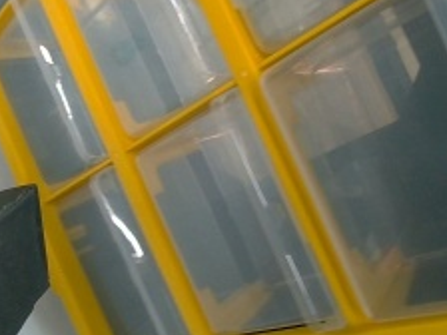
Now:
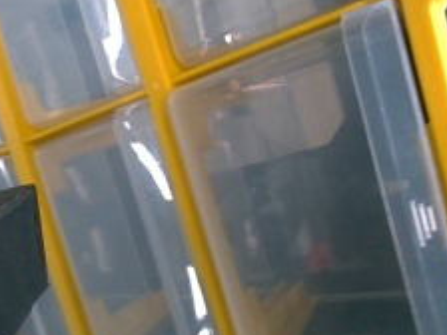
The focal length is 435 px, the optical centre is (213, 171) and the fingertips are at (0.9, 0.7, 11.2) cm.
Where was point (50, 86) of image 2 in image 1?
[137, 103]
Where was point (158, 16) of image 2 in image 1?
[238, 16]
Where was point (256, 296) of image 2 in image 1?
[361, 256]
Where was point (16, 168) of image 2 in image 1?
[120, 176]
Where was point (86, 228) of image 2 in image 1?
[188, 225]
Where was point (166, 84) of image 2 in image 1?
[253, 71]
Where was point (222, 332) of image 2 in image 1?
[337, 292]
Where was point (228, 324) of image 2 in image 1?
[342, 283]
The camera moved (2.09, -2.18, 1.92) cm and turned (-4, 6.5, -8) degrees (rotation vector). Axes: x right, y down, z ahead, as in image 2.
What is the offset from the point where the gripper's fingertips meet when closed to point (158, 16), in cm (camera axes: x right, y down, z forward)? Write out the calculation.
In image 1: (238, 16)
Lens distortion: small
Without the rotation = (238, 16) rotated by (4, -6.5, 8) degrees = (213, -17)
Disparity in x = 213 - 158 = 55 px
Pixels from centre = 213 - 213 = 0 px
Depth = (focal length · move right - pixels from centre · move ahead) / disparity = (435 · 2.09 - 0 · 1.92) / 55 = (909.15 - 0) / 55 = 909.15 / 55 = 16.5 cm
Right of the camera = (x - centre x) · depth / focal length = (158 - 213) · 16.5 / 435 = -2.1 cm
Down from the camera = (y - centre y) · depth / focal length = (16 - 171) · 16.5 / 435 = -5.9 cm
Offset = (right, down, depth) - fingertips = (-2.1, -5.9, 16.5) - (0.9, 0.7, 11.2) = (-3.0, -6.6, 5.3) cm
Between the fingers? no
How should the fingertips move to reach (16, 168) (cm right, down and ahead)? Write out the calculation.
In image 1: (120, 176)
Lens distortion: small
Without the rotation = (120, 176) rotated by (4, -6.5, 8) degrees = (69, 128)
Disparity in x = 69 - 16 = 53 px
Pixels from centre = 69 - 213 = -144 px
Depth = (focal length · move right - pixels from centre · move ahead) / disparity = (435 · 2.09 - (-144) · 1.92) / 53 = (909.15 - (-276.48)) / 53 = 1185.63 / 53 = 22.4 cm
Right of the camera = (x - centre x) · depth / focal length = (16 - 213) · 22.4 / 435 = -10.1 cm
Down from the camera = (y - centre y) · depth / focal length = (168 - 171) · 22.4 / 435 = -0.2 cm
Offset = (right, down, depth) - fingertips = (-10.1, -0.2, 22.4) - (0.9, 0.7, 11.2) = (-11.0, -0.9, 11.2) cm
Between the fingers? no
